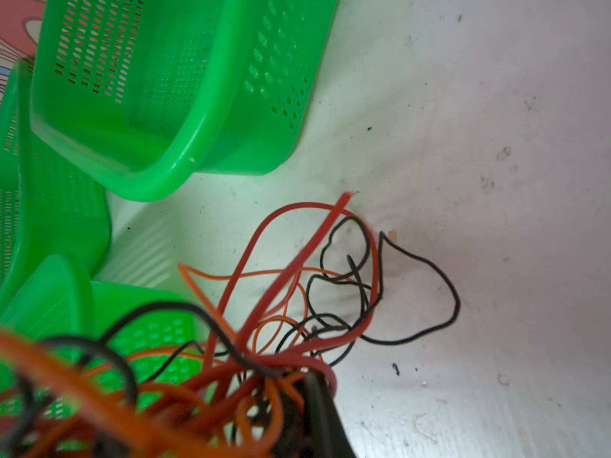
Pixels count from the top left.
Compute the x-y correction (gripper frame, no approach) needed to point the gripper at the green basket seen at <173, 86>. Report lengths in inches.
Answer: The planar move that aligns the end effector with the green basket seen at <173, 86> is 5.5 inches to the left and 3.6 inches up.
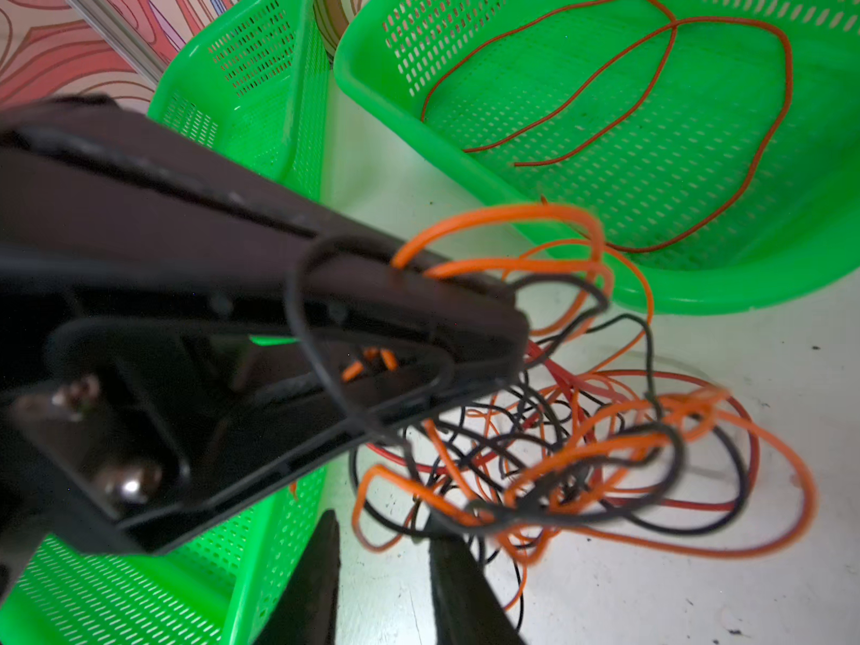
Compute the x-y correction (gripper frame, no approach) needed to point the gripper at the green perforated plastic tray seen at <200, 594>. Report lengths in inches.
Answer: The planar move that aligns the end effector with the green perforated plastic tray seen at <200, 594> is 5.5 inches to the left and 8.9 inches down.
